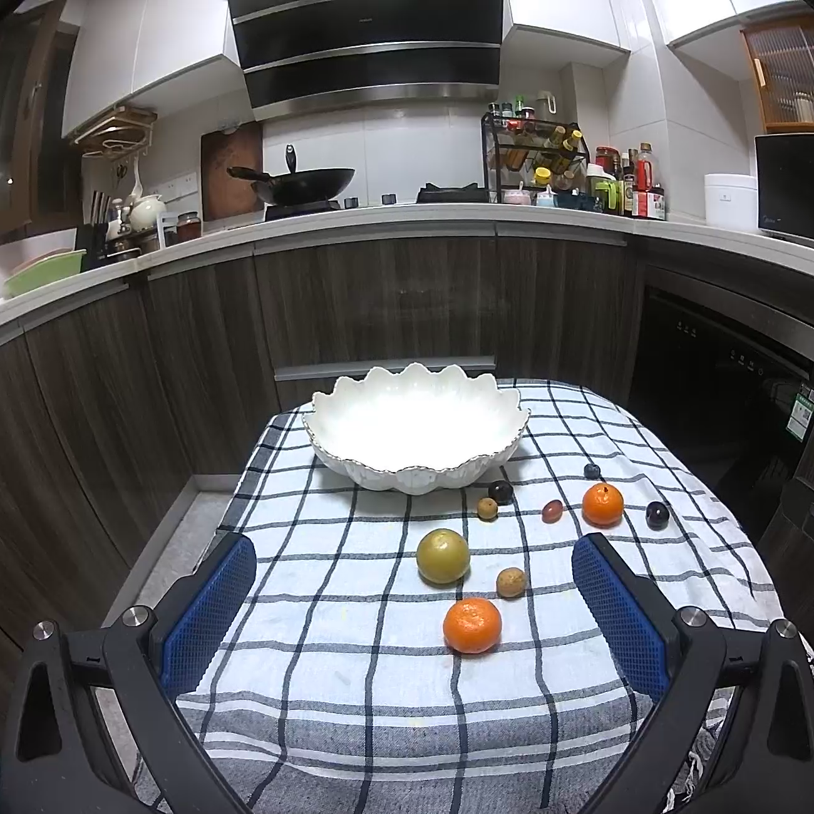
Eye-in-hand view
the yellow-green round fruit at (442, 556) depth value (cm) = 30.8
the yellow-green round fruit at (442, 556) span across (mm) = 46
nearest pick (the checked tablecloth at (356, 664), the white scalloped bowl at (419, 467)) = checked tablecloth
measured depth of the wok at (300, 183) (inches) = 35.6
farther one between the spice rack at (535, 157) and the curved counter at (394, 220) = spice rack
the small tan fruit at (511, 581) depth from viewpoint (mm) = 295
